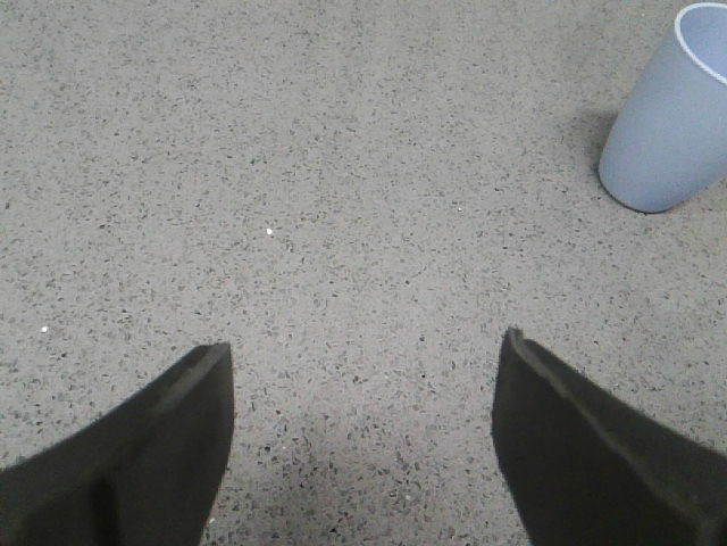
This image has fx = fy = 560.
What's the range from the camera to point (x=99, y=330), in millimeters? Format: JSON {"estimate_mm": 259}
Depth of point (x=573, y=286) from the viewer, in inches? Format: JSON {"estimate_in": 12.4}
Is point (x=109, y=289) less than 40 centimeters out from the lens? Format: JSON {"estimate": true}
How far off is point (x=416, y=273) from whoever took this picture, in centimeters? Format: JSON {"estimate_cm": 30.4}
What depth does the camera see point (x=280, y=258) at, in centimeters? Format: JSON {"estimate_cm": 29.5}
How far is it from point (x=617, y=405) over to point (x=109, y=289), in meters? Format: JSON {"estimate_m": 0.246}
